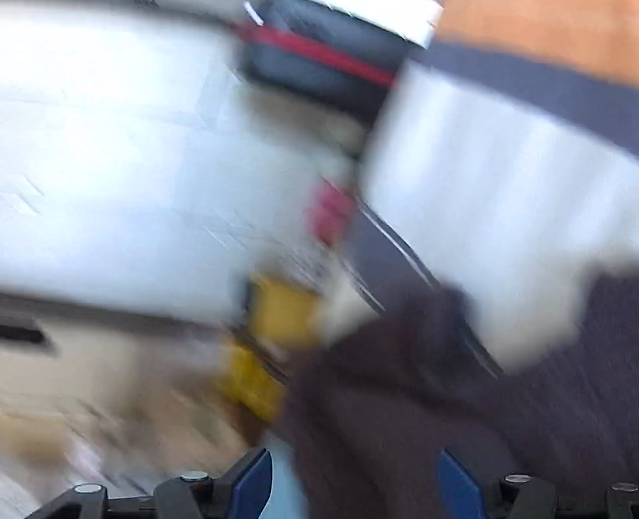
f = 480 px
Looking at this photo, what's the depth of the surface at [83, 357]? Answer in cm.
about 179.6 cm
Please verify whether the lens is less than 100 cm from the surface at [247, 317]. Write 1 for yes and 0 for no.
0
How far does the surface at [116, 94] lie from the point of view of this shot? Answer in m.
about 1.519 m
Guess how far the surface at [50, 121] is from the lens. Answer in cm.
about 146.2 cm
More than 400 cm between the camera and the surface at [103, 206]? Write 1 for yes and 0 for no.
0
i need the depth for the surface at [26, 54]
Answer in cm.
about 137.6 cm
